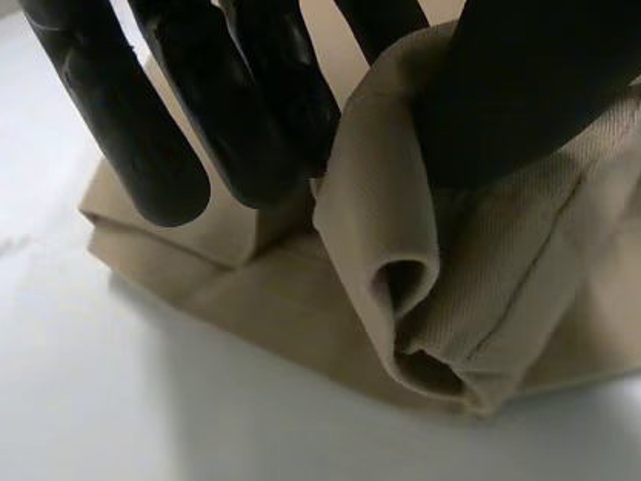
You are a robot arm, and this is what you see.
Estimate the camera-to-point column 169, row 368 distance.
Relative to the camera, point column 169, row 368 sits at a depth of 7.0 in.
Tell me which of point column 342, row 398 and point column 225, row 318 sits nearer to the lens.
Point column 342, row 398 and point column 225, row 318 differ in depth, and the closer of them is point column 342, row 398.
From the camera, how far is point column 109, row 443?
The camera is separated from point column 109, row 443 by 6.5 in.
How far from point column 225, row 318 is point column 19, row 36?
Point column 19, row 36 and point column 225, row 318 sit about 21.6 in from each other.
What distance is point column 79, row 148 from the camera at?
Point column 79, row 148 lies at roughly 12.0 in from the camera.
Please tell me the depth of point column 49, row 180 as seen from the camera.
Relative to the camera, point column 49, row 180 sits at a depth of 11.1 in.
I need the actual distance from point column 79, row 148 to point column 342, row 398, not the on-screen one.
The distance of point column 79, row 148 from point column 342, row 398 is about 8.4 in.
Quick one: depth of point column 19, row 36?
Along the camera's viewing axis, point column 19, row 36 is 23.7 in out.
